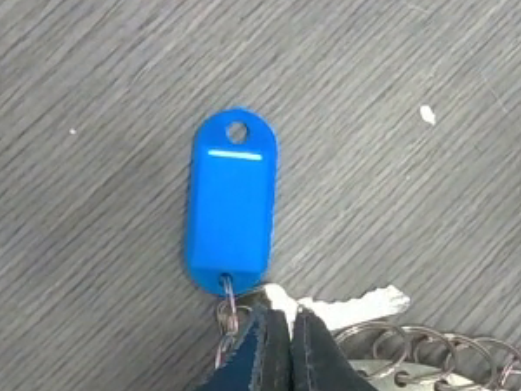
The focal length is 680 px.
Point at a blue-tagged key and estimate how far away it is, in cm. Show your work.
Pixel: (230, 195)
Endpoints: (225, 291), (237, 107)
Apparent size = √((237 − 225)² + (291 − 107)²) = 184 px
Physical size ≈ 4.8 cm
Distance from the camera = focal length × physical size ÷ apparent size = 680 × 4.8 ÷ 184 = 17.7 cm
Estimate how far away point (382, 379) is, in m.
0.188
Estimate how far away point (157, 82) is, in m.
0.178
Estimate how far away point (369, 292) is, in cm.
18.9
